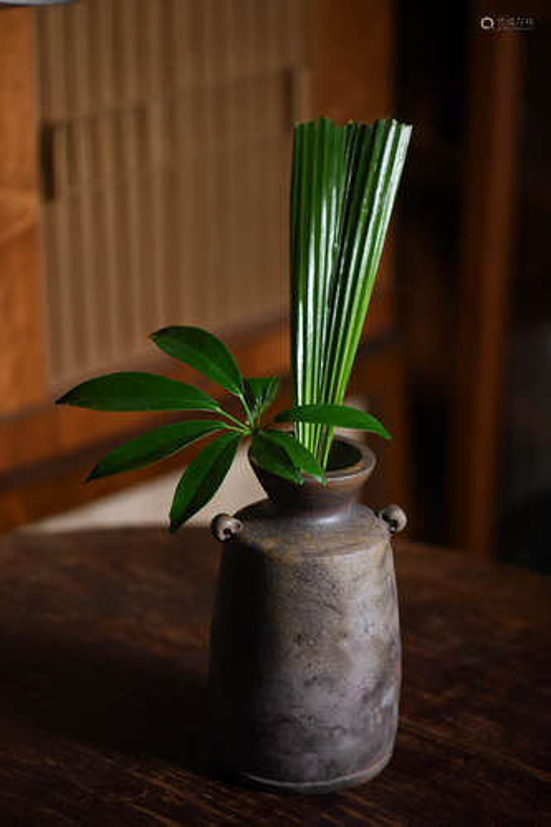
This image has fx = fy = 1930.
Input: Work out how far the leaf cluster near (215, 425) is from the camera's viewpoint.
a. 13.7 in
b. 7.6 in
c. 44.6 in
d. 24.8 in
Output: c
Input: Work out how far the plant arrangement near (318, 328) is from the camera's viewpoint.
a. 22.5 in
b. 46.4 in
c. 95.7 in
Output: b
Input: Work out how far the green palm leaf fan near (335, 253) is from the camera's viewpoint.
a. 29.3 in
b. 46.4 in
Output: b
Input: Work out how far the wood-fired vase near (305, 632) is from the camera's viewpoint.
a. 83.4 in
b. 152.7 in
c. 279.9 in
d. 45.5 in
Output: d
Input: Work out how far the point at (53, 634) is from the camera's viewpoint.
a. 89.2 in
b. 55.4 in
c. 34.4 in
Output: b
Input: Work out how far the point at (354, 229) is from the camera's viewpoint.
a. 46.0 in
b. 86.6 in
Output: a
